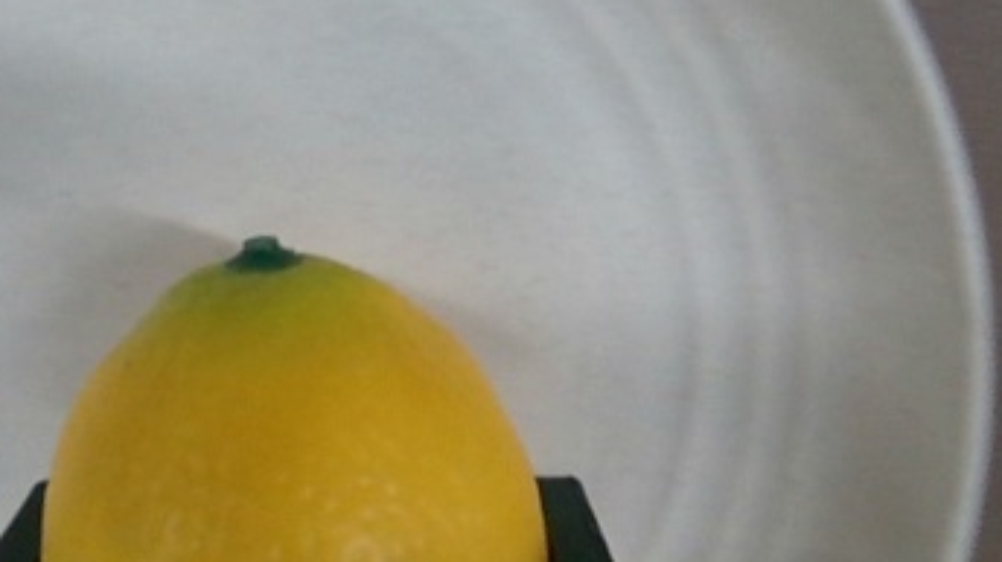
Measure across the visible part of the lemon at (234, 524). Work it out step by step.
True span ~ 5.4 cm
Opposite edges: (45, 524), (540, 524)
Apparent span = 540 - 45 = 495 px
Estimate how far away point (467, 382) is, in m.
0.131
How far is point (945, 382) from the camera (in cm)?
14.9
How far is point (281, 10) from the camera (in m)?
0.161
